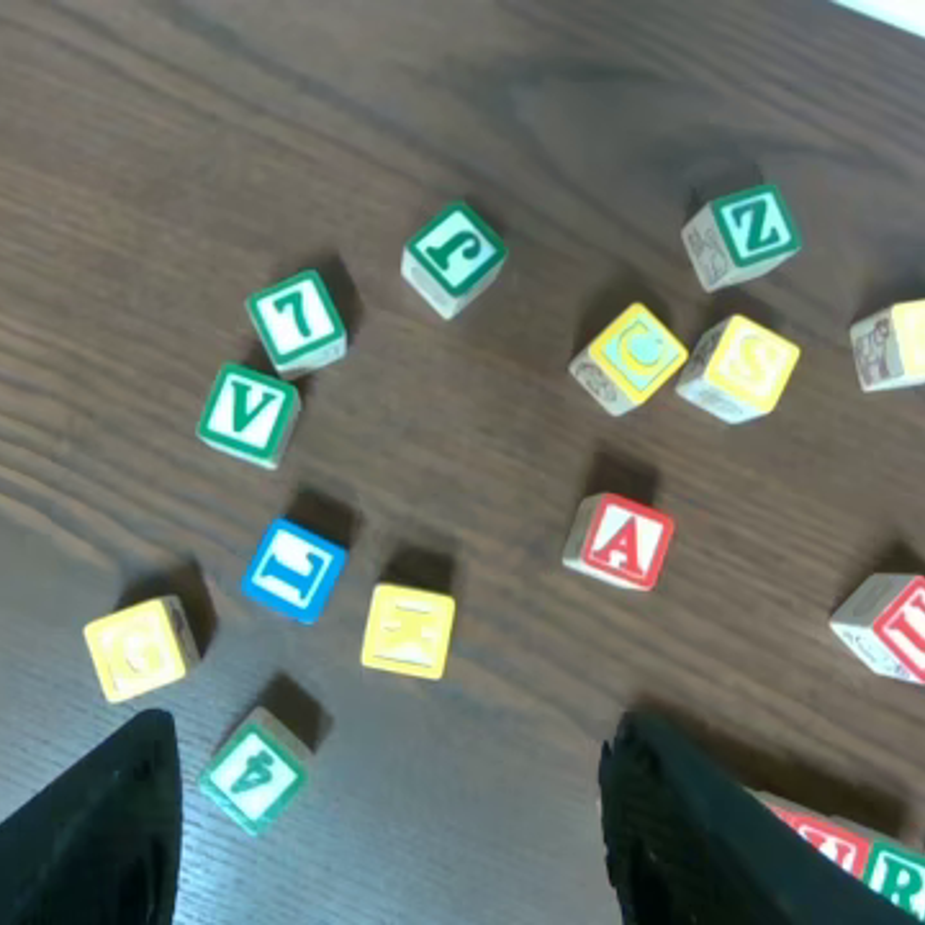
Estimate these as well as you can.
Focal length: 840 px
Operator: How wide does the yellow cube at <412, 615> measure?
Options: 2.2 in | 1.2 in
Robot: 1.2 in
Operator: How far does the yellow cube at <412, 615> lie from the point of view of this shot?
Options: 22.7 in | 12.1 in
Robot: 12.1 in
Operator: The yellow-topped cube at <743, 363> — how wide is it in reality? In inches, please.
Robot: 1.4 in
